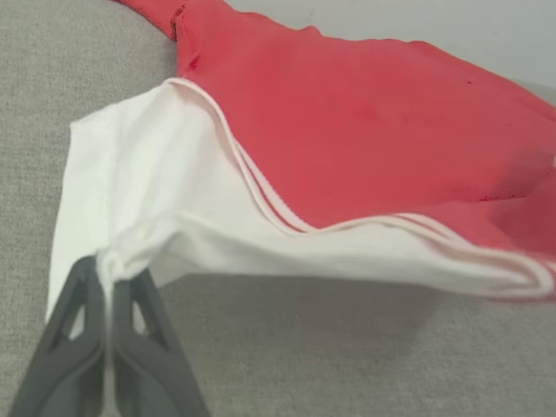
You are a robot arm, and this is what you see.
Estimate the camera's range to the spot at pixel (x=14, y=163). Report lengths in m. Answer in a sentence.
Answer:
Its depth is about 0.204 meters.
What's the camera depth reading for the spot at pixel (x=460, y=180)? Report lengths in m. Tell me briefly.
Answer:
Looks like 0.320 meters.
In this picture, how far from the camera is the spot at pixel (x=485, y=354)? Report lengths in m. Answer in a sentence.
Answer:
It's 0.242 meters away.
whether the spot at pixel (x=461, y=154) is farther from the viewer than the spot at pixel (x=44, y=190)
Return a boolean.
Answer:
True
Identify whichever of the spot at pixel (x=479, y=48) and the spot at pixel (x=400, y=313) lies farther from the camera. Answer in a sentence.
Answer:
The spot at pixel (x=479, y=48) is more distant.
